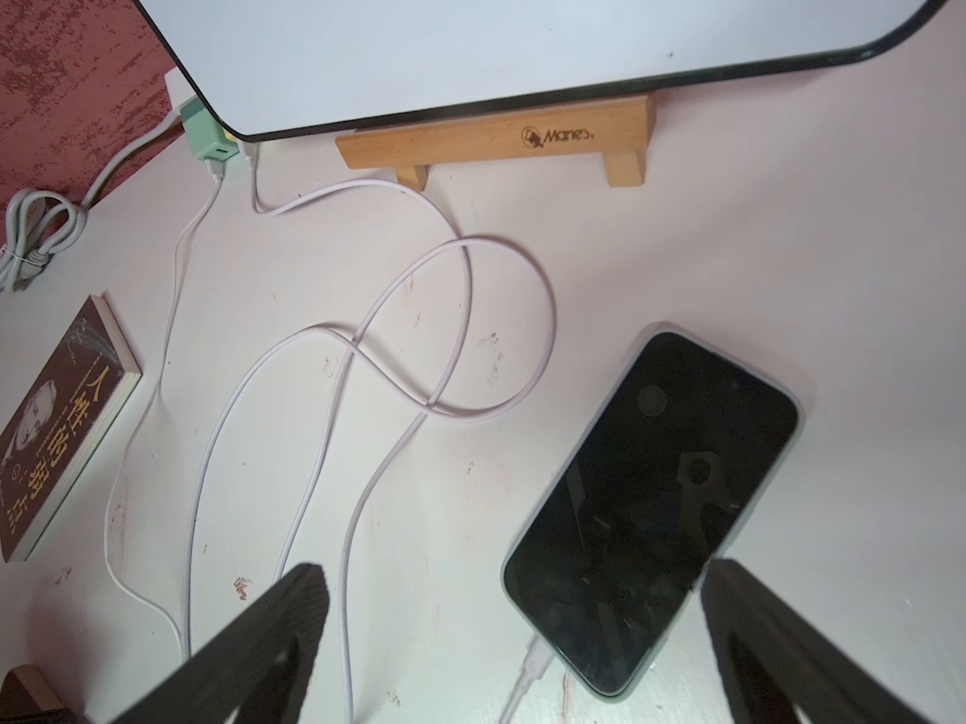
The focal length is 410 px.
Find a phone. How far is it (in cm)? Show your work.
Pixel: (691, 433)
Edges: (553, 647), (736, 362)
Apparent span = sqrt((736 - 553)**2 + (647 - 362)**2) = 339 px
Actual span ~ 14.8 cm
Distance from the camera = focal length * actual span / apparent span = 410 * 14.8 / 339 = 17.9 cm
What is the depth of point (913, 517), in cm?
15.7
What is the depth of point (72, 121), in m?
0.46
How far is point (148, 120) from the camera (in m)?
0.47
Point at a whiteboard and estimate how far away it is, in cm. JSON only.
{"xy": [288, 66], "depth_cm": 25.6}
